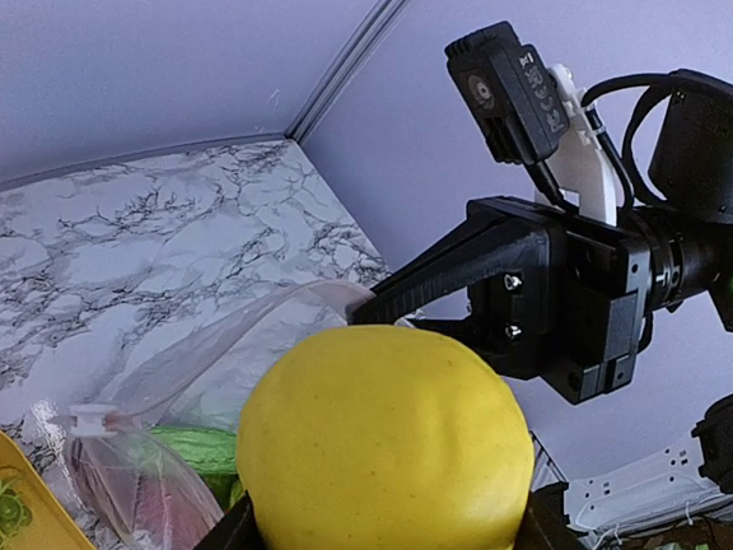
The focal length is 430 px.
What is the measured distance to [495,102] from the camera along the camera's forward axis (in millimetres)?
146

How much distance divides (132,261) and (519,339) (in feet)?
1.504

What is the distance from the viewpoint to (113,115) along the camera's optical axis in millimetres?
483

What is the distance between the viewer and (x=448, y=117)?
644mm

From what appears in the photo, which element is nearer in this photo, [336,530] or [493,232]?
[336,530]

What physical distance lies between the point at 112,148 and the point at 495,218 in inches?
22.53

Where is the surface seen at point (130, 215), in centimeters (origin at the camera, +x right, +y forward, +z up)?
(-30.5, 49.7, 7.9)

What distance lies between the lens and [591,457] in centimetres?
65.8

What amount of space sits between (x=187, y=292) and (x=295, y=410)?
0.457 meters

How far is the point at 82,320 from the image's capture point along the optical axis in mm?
392

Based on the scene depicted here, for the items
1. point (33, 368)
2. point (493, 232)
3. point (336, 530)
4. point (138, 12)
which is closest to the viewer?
point (336, 530)

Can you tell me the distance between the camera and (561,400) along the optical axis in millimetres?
672

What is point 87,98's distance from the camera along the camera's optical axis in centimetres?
42.7

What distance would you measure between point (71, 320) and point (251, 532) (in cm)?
42.1

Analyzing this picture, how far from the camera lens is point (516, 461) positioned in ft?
0.255

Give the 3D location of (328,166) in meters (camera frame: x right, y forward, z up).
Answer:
(-0.073, 0.809, 0.209)

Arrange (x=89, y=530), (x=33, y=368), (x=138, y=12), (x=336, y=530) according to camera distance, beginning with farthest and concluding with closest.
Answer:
(x=138, y=12) → (x=33, y=368) → (x=89, y=530) → (x=336, y=530)

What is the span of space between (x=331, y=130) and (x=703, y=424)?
749mm

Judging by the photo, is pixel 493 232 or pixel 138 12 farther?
pixel 138 12

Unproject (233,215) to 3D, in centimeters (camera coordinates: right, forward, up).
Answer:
(-19.3, 60.1, 8.6)

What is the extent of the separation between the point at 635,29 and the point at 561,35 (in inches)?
4.23

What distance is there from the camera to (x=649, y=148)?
474mm

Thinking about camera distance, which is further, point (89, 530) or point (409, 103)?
point (409, 103)
